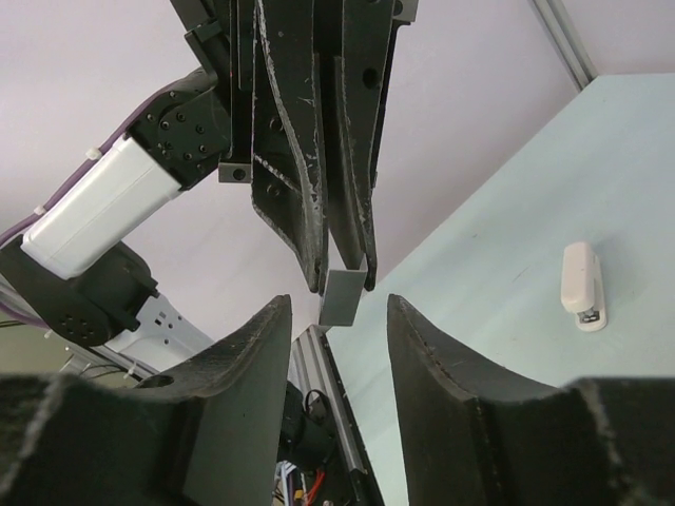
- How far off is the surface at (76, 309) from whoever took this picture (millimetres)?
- 355 millimetres.
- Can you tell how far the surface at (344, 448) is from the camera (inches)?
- 22.4 inches.
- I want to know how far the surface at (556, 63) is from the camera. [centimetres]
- 75.5 centimetres.
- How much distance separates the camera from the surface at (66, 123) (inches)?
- 24.8 inches.
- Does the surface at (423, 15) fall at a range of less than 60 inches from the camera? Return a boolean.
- True
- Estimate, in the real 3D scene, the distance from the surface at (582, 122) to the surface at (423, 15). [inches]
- 12.7 inches.
